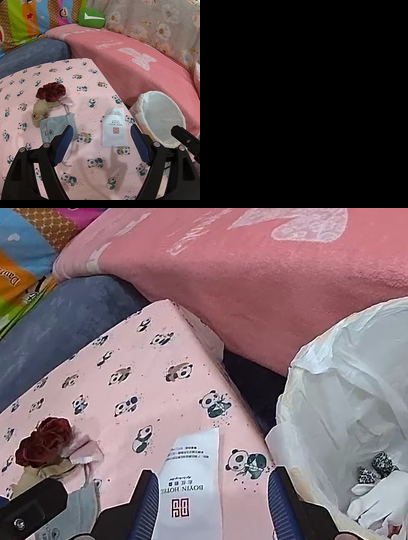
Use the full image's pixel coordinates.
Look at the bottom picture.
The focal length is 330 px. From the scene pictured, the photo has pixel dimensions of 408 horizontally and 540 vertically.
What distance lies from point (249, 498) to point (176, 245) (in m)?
0.467

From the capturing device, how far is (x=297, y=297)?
411 millimetres

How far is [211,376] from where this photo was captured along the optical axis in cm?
35.9

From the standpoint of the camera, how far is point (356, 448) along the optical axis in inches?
15.23

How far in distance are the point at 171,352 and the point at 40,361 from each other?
1.518ft

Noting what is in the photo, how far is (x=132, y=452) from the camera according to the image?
13.13 inches

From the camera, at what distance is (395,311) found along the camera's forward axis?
0.946 ft

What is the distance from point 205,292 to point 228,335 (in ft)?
0.312

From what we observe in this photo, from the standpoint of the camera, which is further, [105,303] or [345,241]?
[105,303]

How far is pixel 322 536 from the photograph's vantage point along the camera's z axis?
7.9cm

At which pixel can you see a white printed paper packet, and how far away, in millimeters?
[191, 500], 260 millimeters

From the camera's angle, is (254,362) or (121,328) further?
(254,362)

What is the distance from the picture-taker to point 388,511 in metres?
0.332

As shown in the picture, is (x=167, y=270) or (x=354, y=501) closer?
(x=354, y=501)

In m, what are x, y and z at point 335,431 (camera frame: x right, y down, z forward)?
(0.139, 0.059, 0.333)

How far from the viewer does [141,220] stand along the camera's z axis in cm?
83.0

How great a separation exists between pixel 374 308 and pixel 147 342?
0.987 feet

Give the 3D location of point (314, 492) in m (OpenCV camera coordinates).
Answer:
(0.073, 0.078, 0.205)
